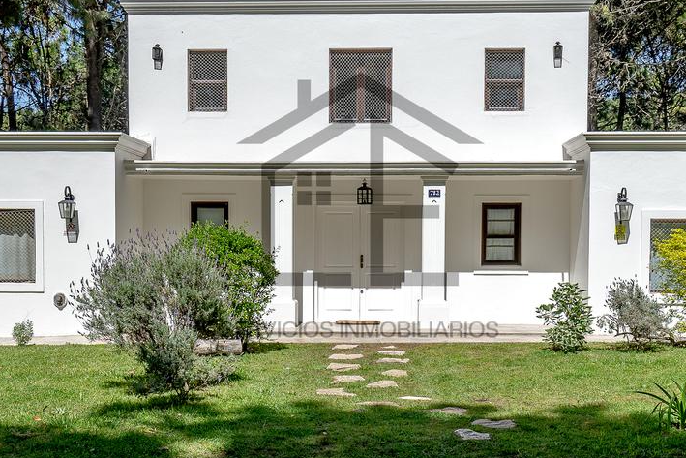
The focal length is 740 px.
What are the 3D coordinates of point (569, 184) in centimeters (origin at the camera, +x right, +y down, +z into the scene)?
(432, -86, 1398)

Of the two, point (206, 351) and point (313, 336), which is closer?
point (206, 351)

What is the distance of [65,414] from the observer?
7139 millimetres

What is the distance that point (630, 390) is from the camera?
26.5 ft

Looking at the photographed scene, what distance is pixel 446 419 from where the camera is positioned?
7.00 metres

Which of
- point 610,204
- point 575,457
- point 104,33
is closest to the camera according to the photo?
point 575,457

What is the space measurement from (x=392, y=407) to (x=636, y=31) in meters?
14.5

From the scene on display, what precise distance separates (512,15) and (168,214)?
25.1ft

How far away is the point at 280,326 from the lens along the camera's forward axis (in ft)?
44.7

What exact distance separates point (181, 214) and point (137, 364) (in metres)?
5.04

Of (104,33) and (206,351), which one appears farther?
(104,33)

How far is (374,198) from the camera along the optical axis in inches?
557

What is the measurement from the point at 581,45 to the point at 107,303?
1010cm

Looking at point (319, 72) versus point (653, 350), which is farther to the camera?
point (319, 72)

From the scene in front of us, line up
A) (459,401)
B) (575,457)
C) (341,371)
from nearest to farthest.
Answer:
1. (575,457)
2. (459,401)
3. (341,371)

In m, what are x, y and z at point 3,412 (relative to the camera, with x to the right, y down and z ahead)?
(-3.21, 1.72, 7.27)

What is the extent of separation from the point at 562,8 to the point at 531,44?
89 centimetres

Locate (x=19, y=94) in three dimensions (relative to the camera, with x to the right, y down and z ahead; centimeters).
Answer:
(-1079, -454, 2516)

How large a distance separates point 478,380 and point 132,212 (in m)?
7.51

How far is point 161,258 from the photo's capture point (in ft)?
29.5

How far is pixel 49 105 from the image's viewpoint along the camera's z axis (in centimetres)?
2464

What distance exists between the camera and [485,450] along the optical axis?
595cm

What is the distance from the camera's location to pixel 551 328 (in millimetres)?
11030
